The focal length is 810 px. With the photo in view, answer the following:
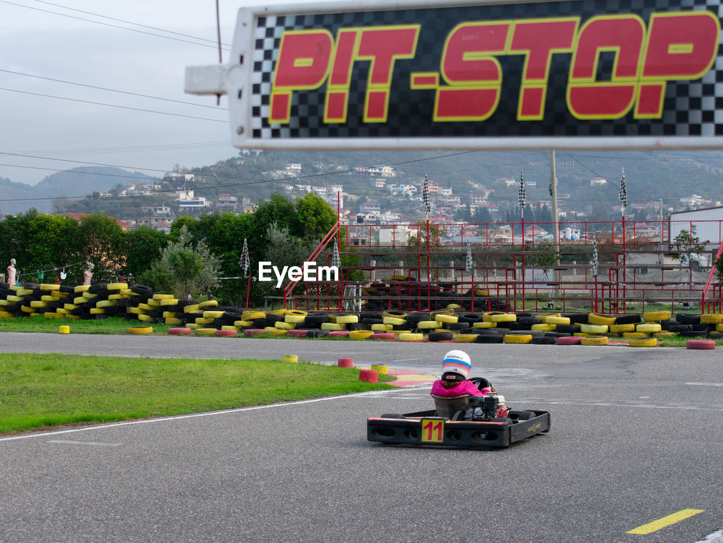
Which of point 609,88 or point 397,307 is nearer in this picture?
point 609,88

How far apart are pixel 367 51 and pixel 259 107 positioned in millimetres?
577

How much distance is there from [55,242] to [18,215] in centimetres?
262

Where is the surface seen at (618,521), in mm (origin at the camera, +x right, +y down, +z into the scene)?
(1809, 1755, 5688)

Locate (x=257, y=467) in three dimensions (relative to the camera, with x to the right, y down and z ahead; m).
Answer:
(-0.97, 1.82, 7.50)

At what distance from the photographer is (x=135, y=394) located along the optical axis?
41.0 feet

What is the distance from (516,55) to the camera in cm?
347

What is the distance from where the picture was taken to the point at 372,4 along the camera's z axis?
11.8 feet

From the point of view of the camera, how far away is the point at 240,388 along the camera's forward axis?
13195mm

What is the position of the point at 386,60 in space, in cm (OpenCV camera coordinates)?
(11, -94, 359)

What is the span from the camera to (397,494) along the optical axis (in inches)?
256

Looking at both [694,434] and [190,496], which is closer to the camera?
[190,496]

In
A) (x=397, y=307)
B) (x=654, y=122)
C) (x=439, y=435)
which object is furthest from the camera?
(x=397, y=307)

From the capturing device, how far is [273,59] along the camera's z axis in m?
3.76

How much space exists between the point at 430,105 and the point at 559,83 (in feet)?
1.82

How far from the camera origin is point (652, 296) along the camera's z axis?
4229 cm

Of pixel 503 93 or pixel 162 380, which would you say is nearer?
pixel 503 93

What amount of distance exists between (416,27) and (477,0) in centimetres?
29

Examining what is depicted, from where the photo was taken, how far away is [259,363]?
16.4 metres

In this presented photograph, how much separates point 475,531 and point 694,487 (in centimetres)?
220

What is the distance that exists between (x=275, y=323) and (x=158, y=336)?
3471 mm

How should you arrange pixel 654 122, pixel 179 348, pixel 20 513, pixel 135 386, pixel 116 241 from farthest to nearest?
pixel 116 241, pixel 179 348, pixel 135 386, pixel 20 513, pixel 654 122

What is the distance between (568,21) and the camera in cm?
346
